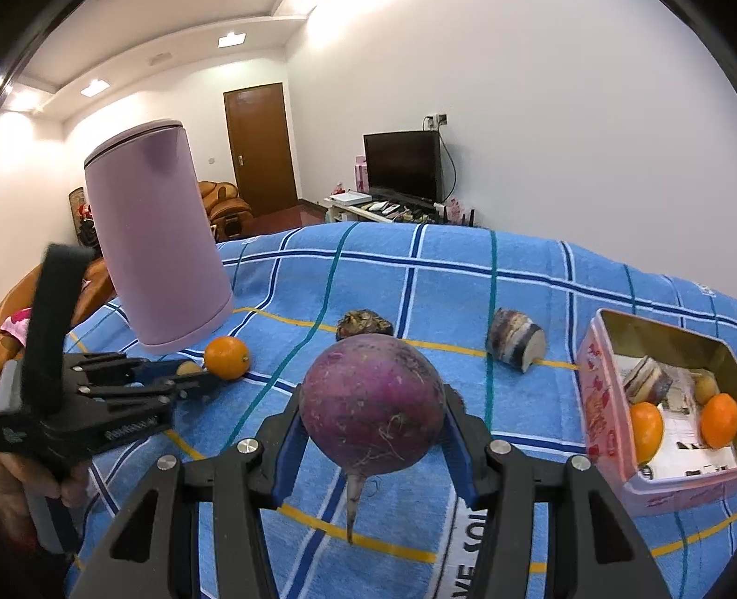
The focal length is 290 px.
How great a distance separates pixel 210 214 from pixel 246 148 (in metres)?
1.357

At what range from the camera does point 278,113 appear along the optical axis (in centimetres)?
346.4

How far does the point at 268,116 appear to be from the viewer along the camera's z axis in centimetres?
342.1

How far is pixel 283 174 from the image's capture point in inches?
154.60

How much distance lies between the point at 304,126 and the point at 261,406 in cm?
396.3

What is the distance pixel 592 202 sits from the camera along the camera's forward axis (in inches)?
35.17

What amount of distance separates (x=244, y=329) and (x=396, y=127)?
206.0 cm

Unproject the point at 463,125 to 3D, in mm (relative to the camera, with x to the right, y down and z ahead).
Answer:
(527, -992, 1344)

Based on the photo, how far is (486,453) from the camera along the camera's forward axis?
2.75 inches

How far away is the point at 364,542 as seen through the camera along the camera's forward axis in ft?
0.341

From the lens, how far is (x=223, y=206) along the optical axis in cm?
289.6

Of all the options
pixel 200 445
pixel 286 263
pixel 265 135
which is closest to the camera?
pixel 200 445

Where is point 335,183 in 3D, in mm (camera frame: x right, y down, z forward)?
(-369, -1295, 3016)

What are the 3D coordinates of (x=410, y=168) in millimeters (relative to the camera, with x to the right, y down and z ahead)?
(262, -835, 1670)

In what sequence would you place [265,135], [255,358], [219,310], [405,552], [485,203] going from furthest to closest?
[265,135]
[485,203]
[219,310]
[255,358]
[405,552]

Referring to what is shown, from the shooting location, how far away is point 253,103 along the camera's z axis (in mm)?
3214

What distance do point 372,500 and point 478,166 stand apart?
5.358ft

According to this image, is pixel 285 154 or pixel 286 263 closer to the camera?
pixel 286 263

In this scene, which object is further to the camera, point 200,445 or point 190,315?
point 190,315

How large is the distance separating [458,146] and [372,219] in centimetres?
71.9

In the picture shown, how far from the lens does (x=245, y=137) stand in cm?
340.5

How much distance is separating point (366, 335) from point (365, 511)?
0.325 feet

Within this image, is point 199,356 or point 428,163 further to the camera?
point 428,163
